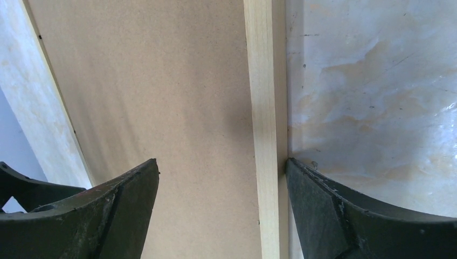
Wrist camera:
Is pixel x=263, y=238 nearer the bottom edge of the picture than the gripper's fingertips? Yes.
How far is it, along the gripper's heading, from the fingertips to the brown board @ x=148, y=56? Looks like 9.2 cm.
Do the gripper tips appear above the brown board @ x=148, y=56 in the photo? No.
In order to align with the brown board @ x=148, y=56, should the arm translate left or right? left
